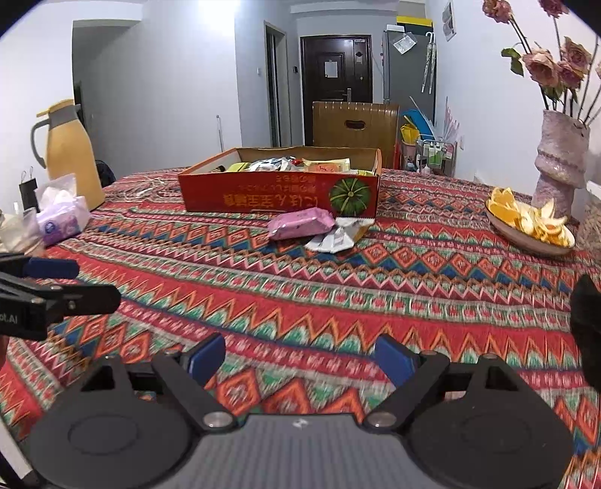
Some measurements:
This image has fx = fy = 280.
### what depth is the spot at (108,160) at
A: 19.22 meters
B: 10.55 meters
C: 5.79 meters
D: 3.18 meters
D

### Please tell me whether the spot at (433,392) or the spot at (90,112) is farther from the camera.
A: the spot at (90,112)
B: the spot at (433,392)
A

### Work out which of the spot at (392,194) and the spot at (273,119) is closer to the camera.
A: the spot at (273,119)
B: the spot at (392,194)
B

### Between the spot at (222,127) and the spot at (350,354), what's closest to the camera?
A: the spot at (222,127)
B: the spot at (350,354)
B

